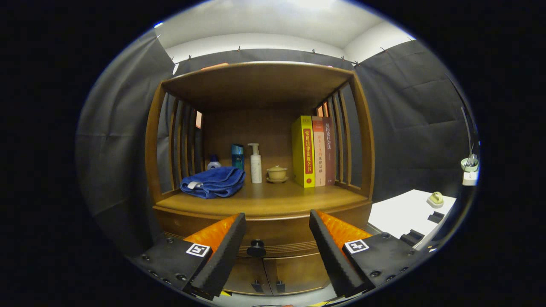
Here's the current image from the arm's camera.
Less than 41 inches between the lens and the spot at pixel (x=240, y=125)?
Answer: Yes
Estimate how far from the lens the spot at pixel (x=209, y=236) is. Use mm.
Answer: 87
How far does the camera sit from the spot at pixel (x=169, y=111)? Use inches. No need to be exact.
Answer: 31
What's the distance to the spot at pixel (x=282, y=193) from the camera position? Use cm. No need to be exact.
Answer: 39
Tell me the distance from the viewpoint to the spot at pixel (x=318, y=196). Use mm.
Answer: 344
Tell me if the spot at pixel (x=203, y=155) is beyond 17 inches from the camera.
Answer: Yes
